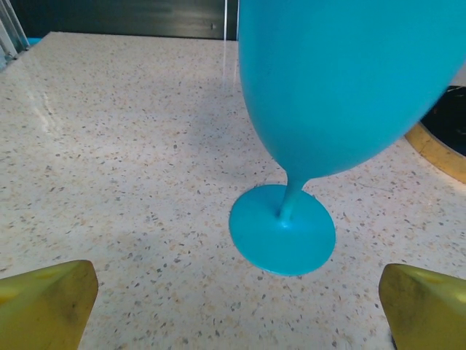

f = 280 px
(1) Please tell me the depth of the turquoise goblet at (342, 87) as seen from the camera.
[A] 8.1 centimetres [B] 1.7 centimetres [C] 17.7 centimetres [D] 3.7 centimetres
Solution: [A]
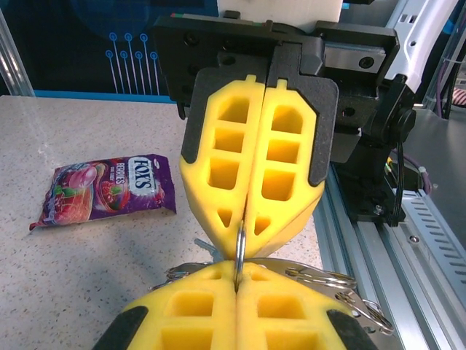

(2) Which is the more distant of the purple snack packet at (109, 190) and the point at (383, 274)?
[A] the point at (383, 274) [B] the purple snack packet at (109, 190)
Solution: [B]
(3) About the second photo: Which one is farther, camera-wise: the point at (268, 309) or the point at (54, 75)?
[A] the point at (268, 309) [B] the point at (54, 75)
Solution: [B]
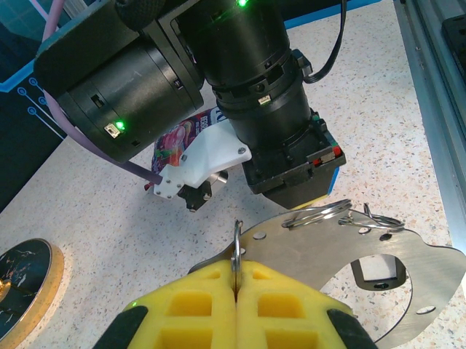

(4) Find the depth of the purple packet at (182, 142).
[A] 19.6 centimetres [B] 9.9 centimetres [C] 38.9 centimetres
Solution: [C]
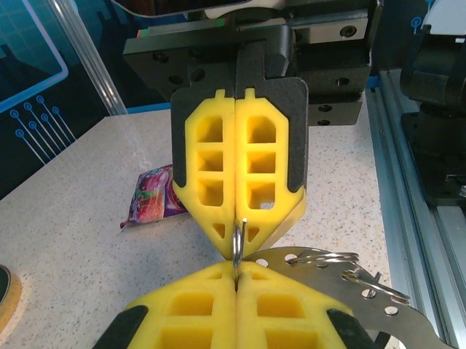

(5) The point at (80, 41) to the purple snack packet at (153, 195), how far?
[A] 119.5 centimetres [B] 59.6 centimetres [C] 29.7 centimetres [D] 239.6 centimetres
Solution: [B]
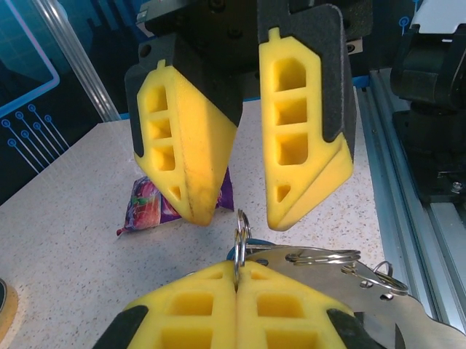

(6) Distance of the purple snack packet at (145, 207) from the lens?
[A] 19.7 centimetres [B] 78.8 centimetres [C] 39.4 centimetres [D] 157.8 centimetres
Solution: [C]
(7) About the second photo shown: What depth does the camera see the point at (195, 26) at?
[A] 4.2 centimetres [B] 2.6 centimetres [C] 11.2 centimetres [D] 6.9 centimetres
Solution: [C]
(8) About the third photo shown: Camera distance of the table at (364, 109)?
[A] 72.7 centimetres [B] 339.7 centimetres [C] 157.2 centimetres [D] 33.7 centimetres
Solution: [D]
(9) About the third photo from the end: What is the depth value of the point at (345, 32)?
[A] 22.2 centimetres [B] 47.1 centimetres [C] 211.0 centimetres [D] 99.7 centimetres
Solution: [B]
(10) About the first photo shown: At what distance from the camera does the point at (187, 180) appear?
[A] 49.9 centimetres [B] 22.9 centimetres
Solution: [B]
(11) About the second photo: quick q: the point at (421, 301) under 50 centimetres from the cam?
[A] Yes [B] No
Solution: [A]
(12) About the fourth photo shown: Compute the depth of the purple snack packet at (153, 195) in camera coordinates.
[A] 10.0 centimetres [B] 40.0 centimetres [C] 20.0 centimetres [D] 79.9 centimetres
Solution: [B]
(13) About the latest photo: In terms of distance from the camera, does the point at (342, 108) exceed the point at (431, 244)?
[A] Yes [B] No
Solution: [B]
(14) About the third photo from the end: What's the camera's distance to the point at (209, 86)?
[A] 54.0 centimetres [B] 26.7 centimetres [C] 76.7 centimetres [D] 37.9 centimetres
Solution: [A]
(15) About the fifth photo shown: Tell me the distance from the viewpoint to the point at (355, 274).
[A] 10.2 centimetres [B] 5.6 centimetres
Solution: [A]
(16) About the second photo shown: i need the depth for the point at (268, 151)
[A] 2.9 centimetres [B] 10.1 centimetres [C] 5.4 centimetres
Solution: [B]
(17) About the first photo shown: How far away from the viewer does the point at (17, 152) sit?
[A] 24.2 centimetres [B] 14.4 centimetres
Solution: [A]
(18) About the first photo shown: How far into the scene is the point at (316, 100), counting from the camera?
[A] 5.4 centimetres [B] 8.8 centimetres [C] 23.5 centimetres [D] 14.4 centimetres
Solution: [B]
